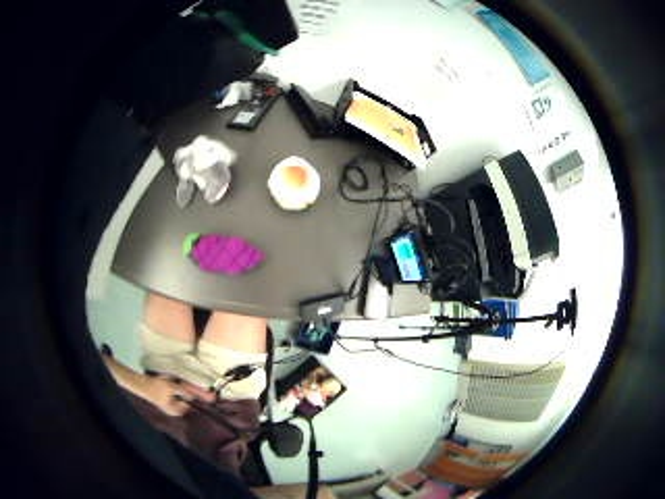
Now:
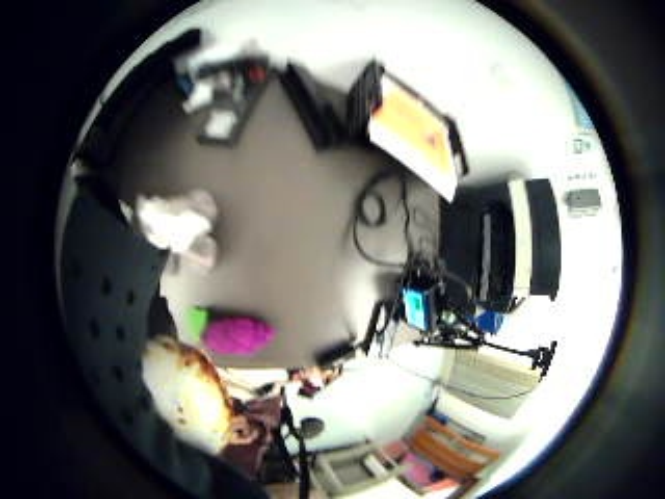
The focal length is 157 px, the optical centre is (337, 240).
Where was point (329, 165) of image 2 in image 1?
[321, 148]
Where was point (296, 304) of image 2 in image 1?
[286, 243]
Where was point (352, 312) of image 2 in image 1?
[340, 263]
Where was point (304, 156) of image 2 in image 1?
[302, 142]
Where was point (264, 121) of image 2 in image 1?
[273, 120]
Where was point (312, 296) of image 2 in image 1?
[302, 238]
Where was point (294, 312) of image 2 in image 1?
[283, 251]
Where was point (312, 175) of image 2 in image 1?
[306, 152]
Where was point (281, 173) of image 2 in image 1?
[283, 149]
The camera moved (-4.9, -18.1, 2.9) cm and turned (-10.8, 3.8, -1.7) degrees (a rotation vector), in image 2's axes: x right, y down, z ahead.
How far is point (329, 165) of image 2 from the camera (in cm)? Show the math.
Same point in image 1: (321, 148)
Lens distortion: too large to triangulate
Depth ≈ 31.9 cm
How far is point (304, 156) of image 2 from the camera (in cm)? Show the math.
Same point in image 1: (302, 142)
Lens distortion: too large to triangulate
Depth ≈ 29.6 cm
